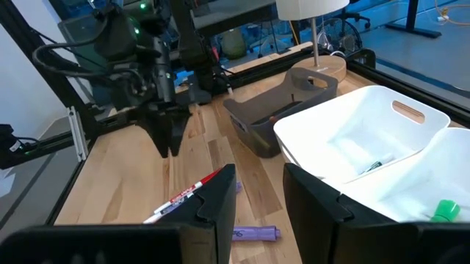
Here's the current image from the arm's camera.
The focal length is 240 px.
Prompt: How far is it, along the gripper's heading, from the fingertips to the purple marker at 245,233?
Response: 5.9 inches

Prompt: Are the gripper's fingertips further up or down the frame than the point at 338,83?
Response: down

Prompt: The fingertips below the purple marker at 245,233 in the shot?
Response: no

